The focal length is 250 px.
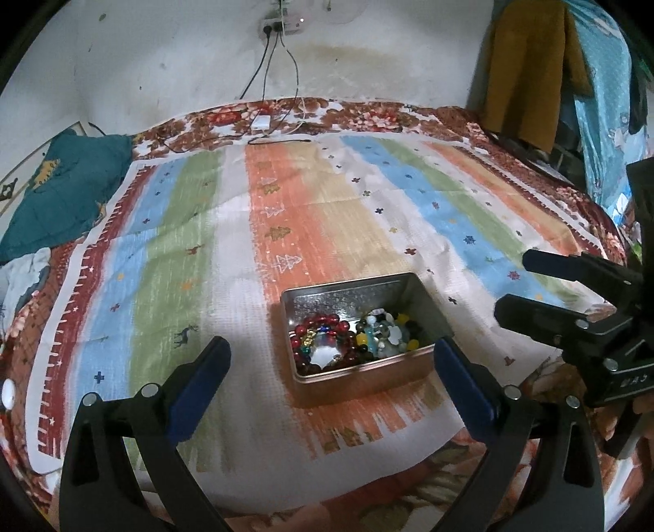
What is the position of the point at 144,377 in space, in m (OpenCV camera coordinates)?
(-0.205, 0.117, 0.200)

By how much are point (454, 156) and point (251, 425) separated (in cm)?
98.4

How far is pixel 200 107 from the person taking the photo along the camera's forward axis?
81.1 centimetres

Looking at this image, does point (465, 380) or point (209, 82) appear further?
point (209, 82)

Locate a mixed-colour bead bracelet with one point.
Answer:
(388, 334)

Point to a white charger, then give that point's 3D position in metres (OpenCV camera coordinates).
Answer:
(262,122), at (-0.264, -0.564, 0.814)

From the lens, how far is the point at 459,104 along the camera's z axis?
3.631ft

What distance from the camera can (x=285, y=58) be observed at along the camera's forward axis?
0.772 metres

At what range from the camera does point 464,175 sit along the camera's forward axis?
0.660 m

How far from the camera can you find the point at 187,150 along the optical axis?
667 mm

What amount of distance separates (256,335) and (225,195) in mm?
335

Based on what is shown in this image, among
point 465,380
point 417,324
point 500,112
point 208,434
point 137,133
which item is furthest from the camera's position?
point 500,112

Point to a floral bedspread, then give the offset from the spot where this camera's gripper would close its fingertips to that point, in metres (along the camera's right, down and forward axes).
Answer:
(368,115), offset (0.158, -0.696, 0.789)

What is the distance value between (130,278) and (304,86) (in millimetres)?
1038

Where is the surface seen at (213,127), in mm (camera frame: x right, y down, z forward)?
(-449, -541, 769)

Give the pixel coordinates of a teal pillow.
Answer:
[61, 180]

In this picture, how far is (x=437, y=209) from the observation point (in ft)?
1.579

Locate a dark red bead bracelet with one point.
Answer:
[323, 327]

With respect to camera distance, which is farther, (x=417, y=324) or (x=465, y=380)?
(x=417, y=324)

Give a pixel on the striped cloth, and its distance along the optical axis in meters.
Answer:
(204,246), 0.361 meters

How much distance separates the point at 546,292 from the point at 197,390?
18.68 inches

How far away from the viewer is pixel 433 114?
101.3 centimetres

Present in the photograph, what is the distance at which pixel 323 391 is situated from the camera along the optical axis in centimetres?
18.5
